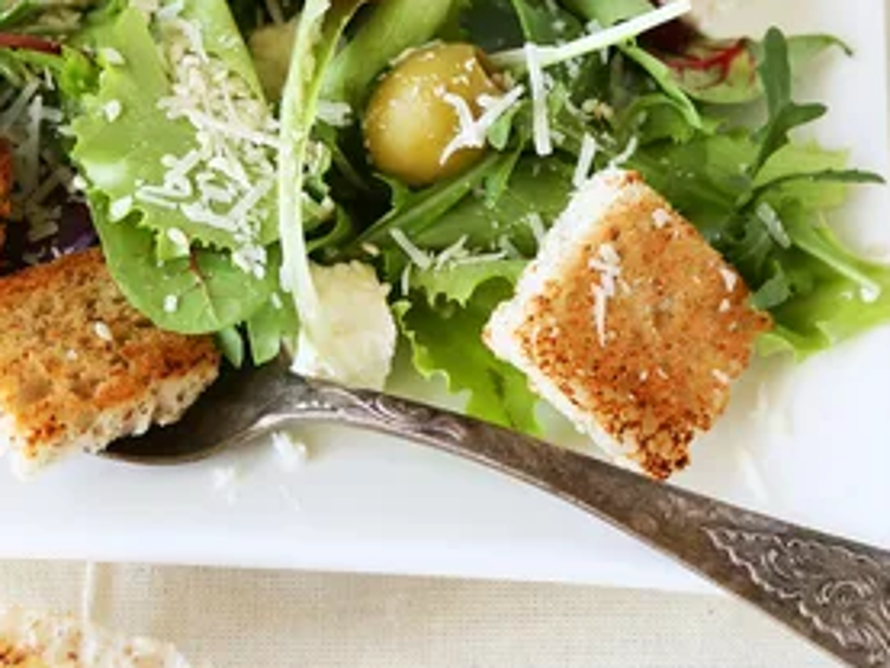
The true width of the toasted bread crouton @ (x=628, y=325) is 1.5 in.
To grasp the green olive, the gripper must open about 0.9 in.
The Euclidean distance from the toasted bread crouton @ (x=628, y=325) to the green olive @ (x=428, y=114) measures 1.8 in.
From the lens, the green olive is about 17.9 in away.
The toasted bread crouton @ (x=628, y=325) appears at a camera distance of 17.4 in.
